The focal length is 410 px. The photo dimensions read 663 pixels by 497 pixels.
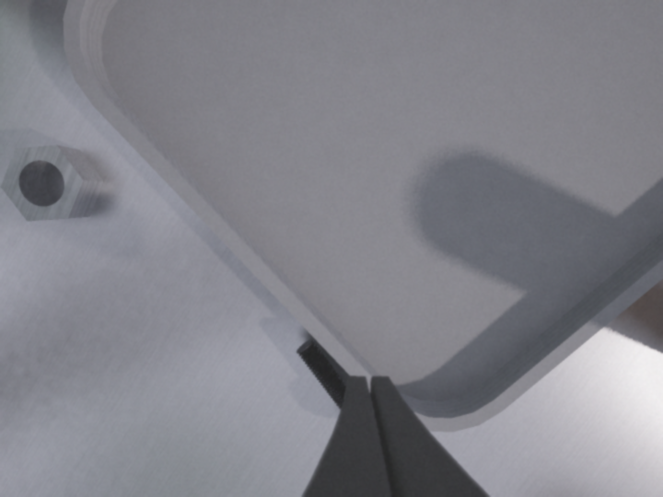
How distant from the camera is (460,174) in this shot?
153 mm

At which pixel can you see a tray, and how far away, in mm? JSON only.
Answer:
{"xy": [406, 168], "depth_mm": 153}

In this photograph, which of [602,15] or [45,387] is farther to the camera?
[45,387]

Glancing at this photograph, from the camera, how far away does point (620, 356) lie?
16.3 cm

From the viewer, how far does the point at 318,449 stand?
0.555 feet

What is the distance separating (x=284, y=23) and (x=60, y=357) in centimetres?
15.8

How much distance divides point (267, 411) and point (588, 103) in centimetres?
17.2

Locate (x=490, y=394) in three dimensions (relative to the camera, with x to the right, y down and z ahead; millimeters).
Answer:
(60, 55, 153)

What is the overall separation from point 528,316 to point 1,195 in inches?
8.29

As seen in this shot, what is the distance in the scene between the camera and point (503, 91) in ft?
0.489

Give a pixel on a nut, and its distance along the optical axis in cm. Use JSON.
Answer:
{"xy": [33, 183], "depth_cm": 15.1}

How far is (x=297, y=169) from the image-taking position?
0.153m

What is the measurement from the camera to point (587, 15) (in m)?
0.146

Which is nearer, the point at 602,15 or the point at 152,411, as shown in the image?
the point at 602,15

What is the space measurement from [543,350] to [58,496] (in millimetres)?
207

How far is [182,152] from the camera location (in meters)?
0.152

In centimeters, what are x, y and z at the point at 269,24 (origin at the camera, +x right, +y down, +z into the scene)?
(-2.3, -8.1, 14.7)

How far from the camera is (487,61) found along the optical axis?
148 millimetres
